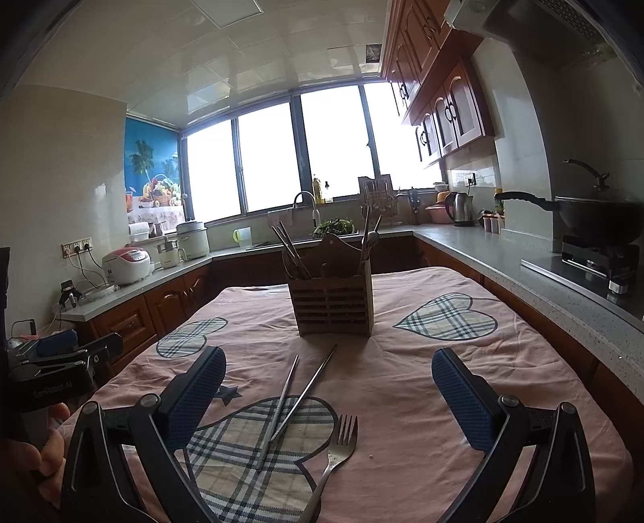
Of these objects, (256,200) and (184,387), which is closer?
(184,387)

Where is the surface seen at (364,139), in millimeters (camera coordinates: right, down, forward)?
(344, -1284, 2063)

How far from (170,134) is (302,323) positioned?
2767mm

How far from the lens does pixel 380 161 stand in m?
2.094

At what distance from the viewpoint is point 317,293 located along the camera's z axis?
17.65 inches

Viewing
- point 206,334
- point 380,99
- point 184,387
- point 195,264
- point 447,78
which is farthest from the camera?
point 380,99

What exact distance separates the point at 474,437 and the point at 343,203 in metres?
2.082

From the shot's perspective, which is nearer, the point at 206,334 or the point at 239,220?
the point at 206,334

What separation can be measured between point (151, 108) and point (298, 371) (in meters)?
2.556

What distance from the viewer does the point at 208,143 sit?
86.88 inches

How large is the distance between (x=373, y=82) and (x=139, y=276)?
8.336 ft

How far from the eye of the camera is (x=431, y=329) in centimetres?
41.5

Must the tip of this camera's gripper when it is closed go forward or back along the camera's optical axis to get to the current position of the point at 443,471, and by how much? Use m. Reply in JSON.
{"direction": "forward", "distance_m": 0.024}

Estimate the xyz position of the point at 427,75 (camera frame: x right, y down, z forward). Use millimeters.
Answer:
(535, -1072, 916)

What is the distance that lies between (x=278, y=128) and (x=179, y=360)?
93.61 inches

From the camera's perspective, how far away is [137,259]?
115.0 cm

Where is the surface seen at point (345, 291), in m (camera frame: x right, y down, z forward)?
(0.032, 0.027, 0.433)

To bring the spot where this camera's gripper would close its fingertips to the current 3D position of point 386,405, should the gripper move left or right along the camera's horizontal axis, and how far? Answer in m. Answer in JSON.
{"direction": "right", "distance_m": 0.069}

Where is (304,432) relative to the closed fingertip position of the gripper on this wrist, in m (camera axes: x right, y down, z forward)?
(-0.027, 0.141, 0.111)

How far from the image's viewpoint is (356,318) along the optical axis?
17.38 inches

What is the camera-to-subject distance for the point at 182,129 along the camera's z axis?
2123 millimetres

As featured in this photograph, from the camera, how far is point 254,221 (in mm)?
2172

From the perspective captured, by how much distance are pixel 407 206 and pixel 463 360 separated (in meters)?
1.714

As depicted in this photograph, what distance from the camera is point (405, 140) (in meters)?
2.009

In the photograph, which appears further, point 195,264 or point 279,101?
point 279,101

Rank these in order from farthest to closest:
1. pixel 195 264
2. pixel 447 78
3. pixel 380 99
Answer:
pixel 380 99 → pixel 195 264 → pixel 447 78

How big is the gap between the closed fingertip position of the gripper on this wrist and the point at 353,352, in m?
0.282
